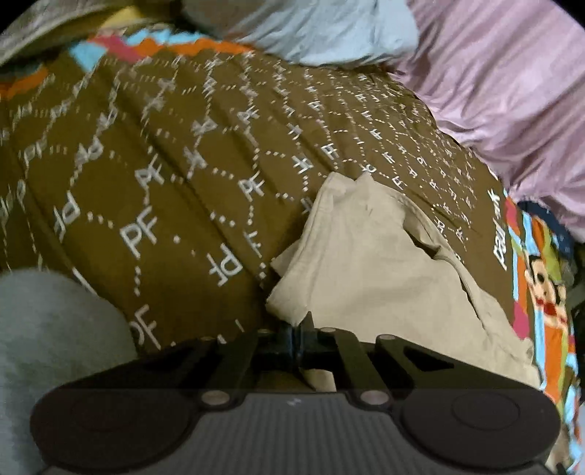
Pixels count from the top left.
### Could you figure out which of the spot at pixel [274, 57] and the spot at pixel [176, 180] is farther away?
The spot at pixel [274, 57]

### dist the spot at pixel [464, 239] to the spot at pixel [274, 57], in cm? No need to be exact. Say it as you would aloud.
Fifty-eight centimetres

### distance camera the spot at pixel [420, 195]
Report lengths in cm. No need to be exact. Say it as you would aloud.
Forty-six centimetres

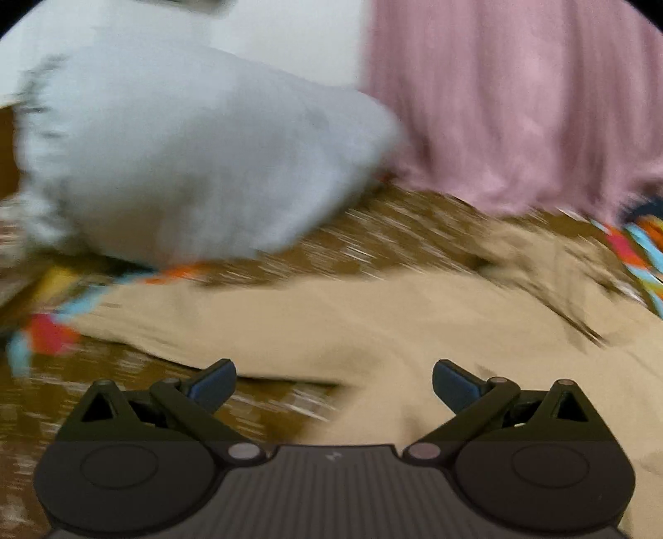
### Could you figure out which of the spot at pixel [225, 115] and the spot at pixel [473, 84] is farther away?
The spot at pixel [473, 84]

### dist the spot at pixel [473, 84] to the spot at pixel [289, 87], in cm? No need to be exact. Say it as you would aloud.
Sixty-three centimetres

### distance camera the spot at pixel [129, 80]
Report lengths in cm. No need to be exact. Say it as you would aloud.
Thirty-four centimetres

